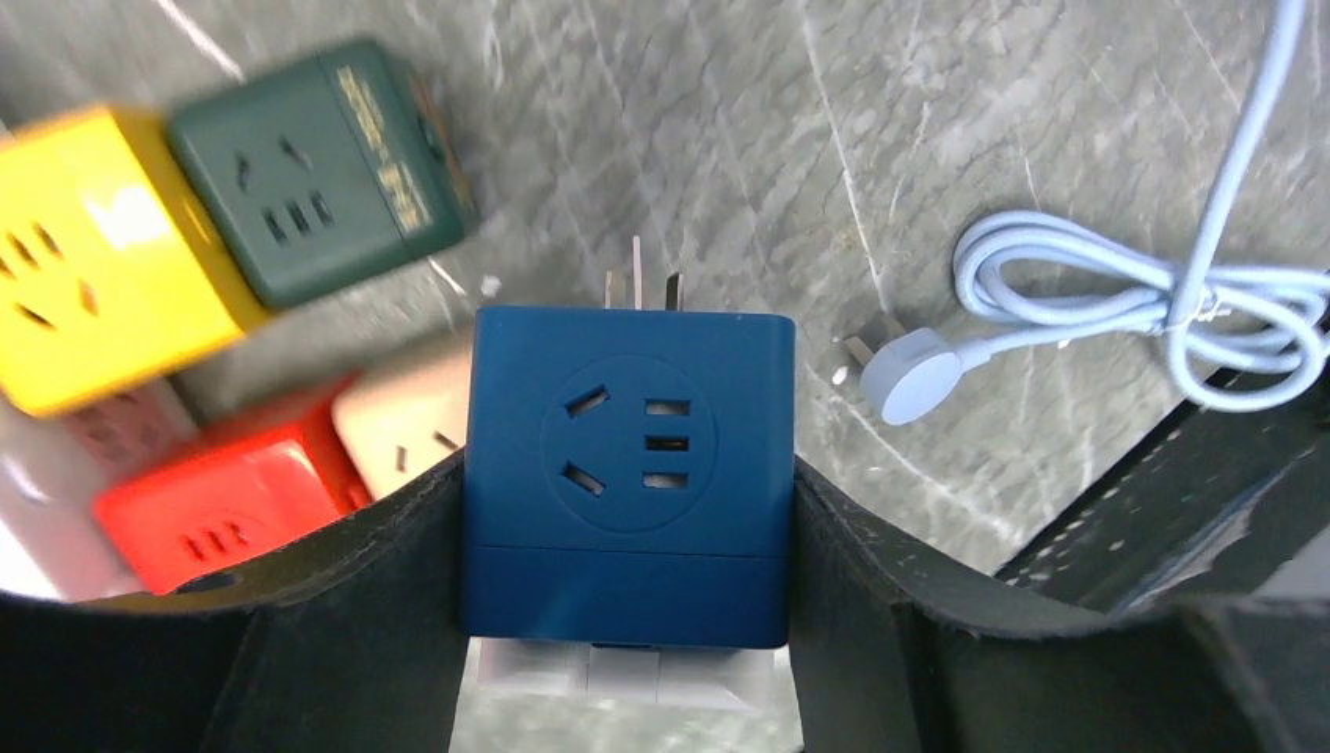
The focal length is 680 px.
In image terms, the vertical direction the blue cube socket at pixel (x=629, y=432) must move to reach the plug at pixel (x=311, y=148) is up.
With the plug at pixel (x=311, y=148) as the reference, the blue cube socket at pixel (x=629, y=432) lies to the right in the picture.
